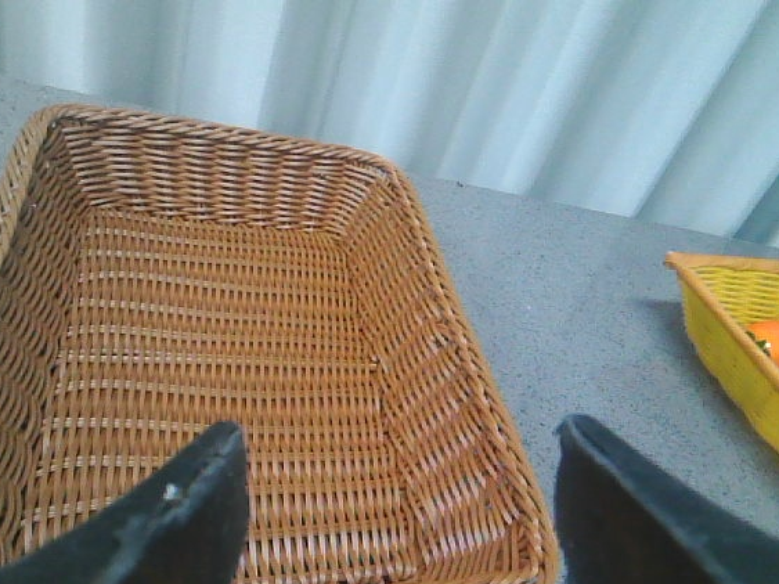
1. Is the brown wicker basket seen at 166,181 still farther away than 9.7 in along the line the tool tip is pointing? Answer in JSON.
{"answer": true}
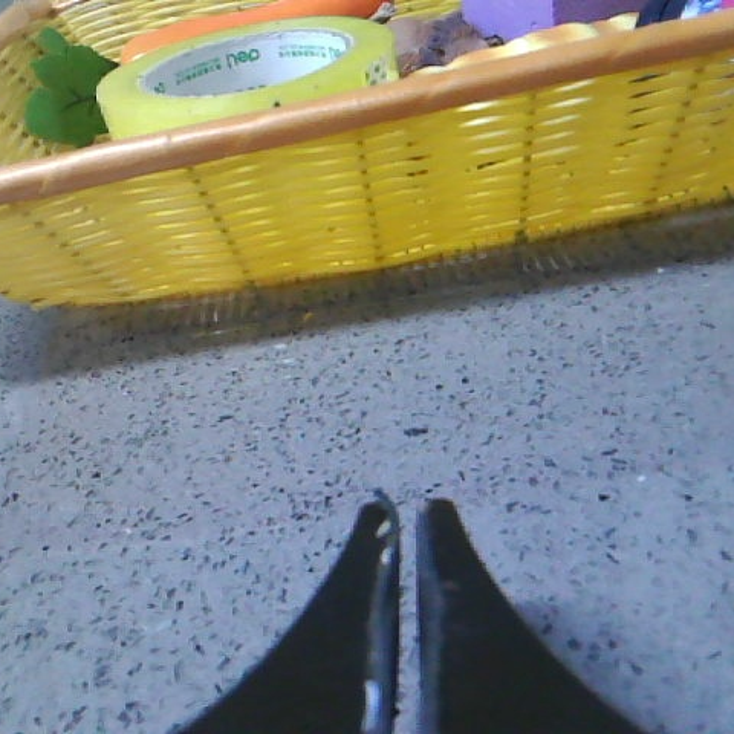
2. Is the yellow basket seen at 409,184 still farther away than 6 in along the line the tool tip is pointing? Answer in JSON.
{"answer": false}
